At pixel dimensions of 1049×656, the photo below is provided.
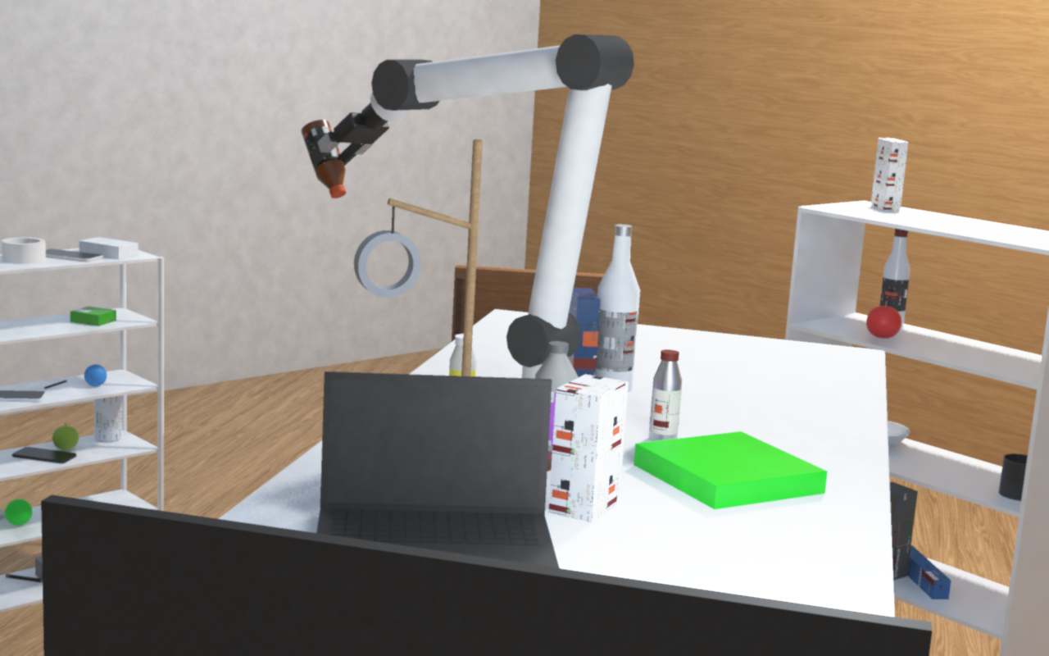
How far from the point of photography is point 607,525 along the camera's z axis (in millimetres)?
1941

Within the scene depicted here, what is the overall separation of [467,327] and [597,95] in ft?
1.408

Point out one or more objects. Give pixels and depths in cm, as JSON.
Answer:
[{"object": "box", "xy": [729, 469], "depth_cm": 209.3}, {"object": "laptop", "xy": [438, 463], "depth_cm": 191.3}]

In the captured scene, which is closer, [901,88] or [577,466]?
[577,466]

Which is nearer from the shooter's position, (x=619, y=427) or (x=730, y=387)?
(x=619, y=427)

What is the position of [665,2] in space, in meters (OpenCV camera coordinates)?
(0.582, -1.337, 5.913)

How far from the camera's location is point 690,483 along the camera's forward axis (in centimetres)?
207.2

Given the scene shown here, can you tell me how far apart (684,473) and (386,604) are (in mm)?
775

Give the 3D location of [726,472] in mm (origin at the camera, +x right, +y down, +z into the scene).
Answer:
(292, 209, 2078)

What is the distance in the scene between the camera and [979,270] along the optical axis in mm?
5003

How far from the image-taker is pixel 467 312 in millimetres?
2266

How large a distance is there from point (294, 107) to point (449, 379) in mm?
3978

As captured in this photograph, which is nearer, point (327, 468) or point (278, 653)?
point (278, 653)

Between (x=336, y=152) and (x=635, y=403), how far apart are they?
0.741 meters

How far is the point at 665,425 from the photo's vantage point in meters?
2.313

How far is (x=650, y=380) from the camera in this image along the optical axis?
271.5cm

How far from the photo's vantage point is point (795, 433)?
2422 mm

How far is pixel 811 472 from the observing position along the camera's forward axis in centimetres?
210.1
